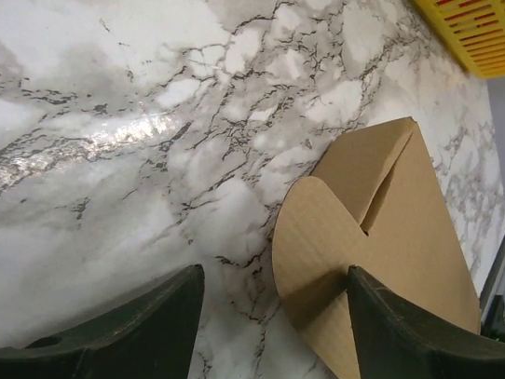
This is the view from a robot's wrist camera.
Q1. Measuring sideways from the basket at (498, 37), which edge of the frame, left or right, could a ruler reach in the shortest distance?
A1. Right

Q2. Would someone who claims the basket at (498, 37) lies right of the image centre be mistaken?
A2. No

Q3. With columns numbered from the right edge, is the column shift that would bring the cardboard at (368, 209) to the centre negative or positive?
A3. Positive

